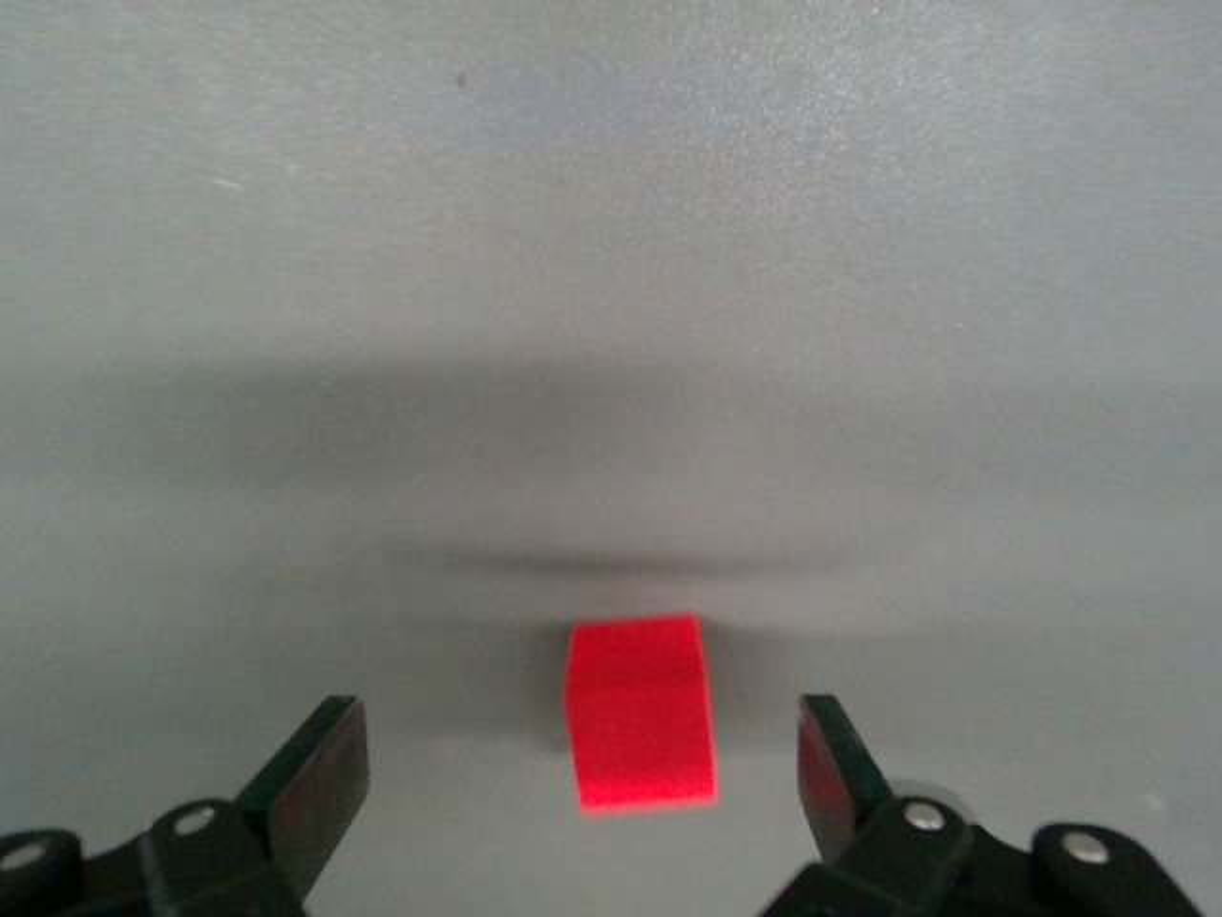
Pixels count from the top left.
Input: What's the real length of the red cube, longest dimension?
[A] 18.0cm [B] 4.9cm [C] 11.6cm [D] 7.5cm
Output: B
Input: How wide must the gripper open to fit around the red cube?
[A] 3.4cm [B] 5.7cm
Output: A
